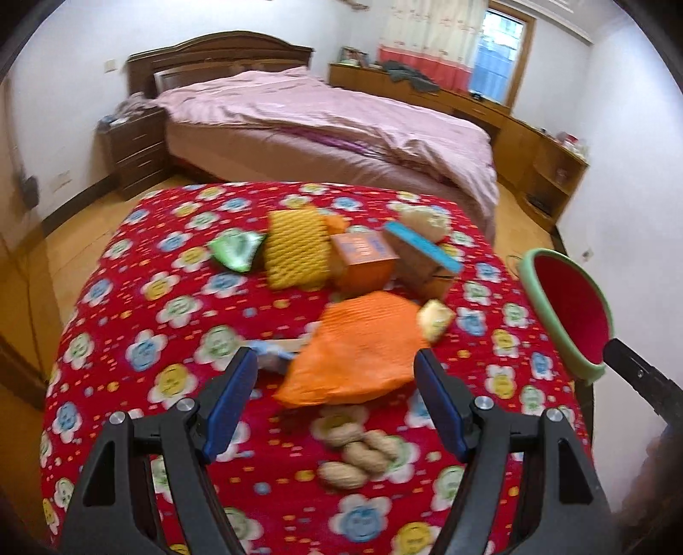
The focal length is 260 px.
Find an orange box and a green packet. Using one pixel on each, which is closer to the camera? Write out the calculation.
Orange box: at (361, 259), depth ≈ 22.4 cm
Green packet: at (235, 247), depth ≈ 26.4 cm
Comparison: 22.4 < 26.4
Answer: orange box
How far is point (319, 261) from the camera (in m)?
0.253
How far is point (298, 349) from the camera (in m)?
0.196
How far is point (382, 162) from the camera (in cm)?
82.9
